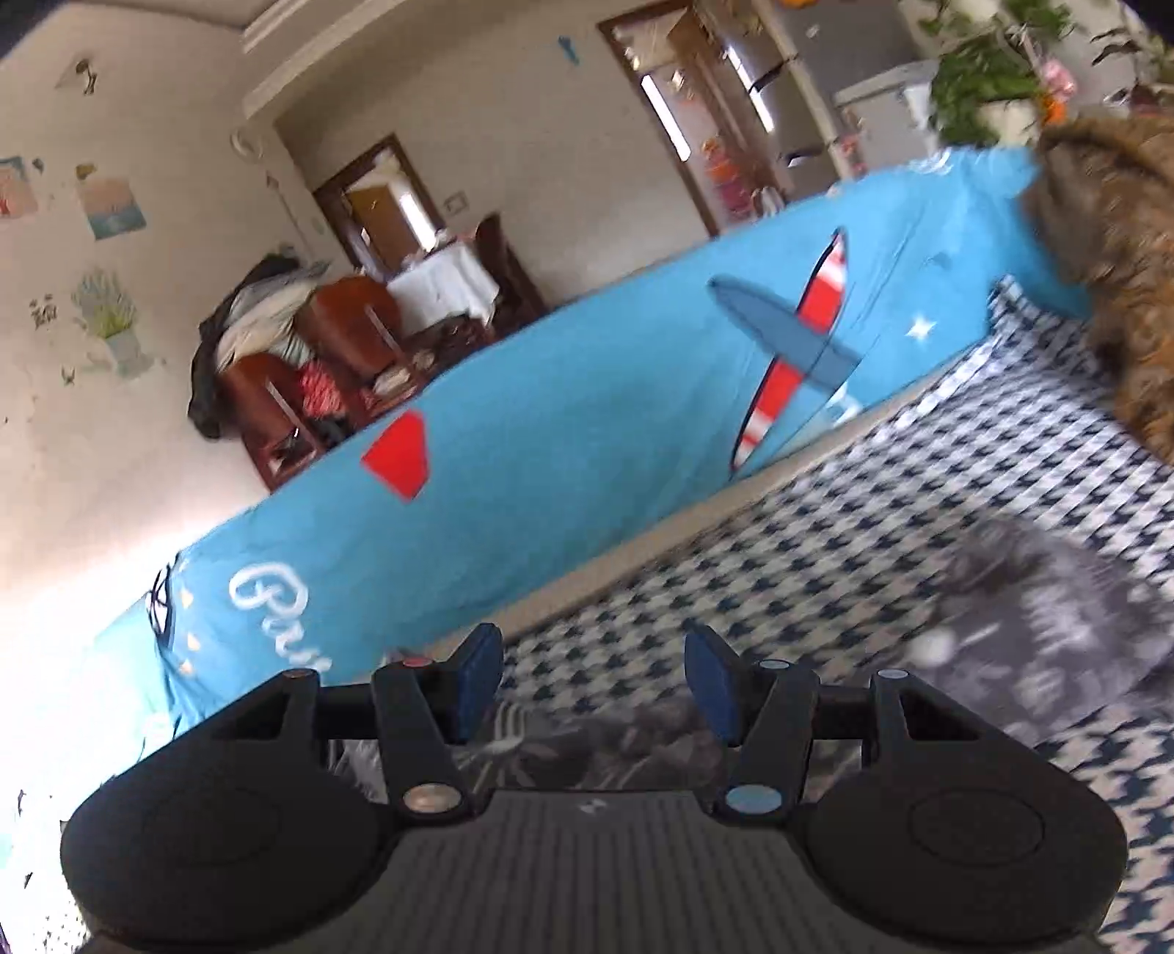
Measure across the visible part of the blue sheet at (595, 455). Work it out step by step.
True size ≈ 17.4 cm
Opposite edges: (530, 328), (636, 534)
Size in pixels = √((636 − 530)² + (534 − 328)²) = 232 px
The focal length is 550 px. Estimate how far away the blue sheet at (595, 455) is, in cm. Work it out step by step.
Depth = focal length × true size ÷ size in pixels = 550 × 17.4 ÷ 232 = 41.2 cm
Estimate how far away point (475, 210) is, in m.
3.559
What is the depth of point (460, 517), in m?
0.403
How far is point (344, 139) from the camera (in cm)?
315.5
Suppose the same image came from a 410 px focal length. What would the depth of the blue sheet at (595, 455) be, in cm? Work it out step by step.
Depth = focal length × true size ÷ size in pixels = 410 × 17.4 ÷ 232 = 30.7 cm
